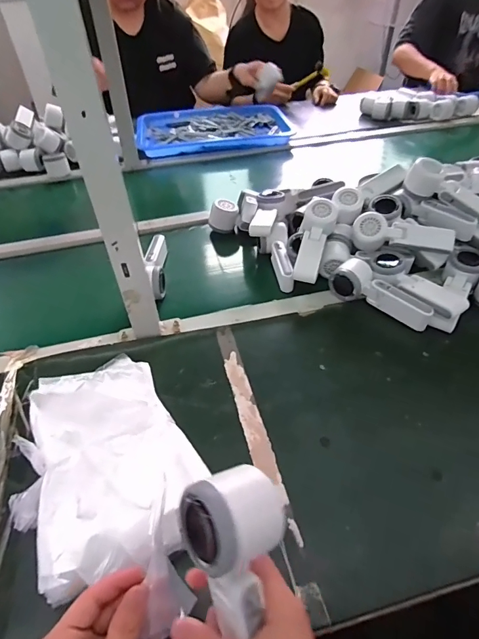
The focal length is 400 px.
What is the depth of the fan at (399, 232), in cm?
69.9
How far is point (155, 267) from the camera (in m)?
0.719
